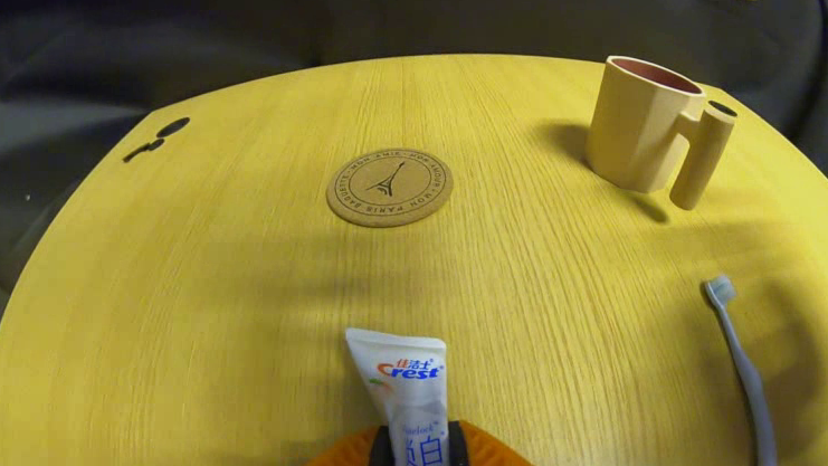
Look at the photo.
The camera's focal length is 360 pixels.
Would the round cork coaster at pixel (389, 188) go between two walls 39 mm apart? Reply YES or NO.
NO
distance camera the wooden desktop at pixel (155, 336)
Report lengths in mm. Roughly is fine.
Estimated at 184 mm.
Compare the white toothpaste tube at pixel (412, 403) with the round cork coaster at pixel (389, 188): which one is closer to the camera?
The white toothpaste tube is closer.
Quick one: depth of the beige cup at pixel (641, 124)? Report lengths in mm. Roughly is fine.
I'd say 184 mm.
